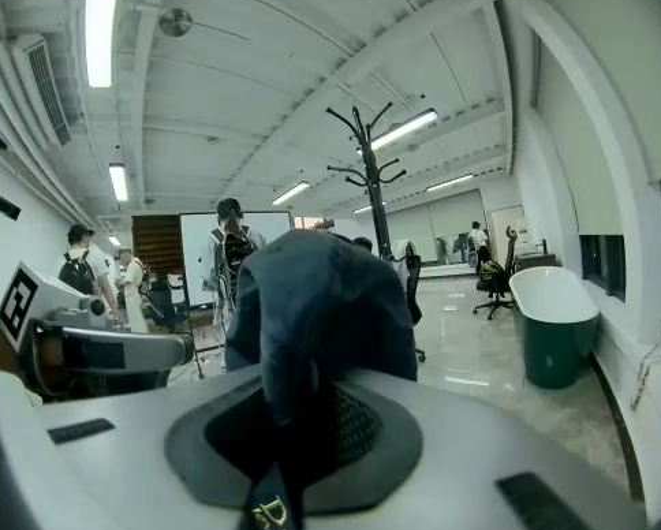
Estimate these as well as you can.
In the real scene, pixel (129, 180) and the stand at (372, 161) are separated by 3.98 metres, point to point.
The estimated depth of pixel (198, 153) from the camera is 2.50 metres.
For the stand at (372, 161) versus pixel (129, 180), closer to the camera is the stand at (372, 161).
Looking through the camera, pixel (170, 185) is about 3.08 metres away.
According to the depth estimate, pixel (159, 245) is 4.05 metres from the camera.
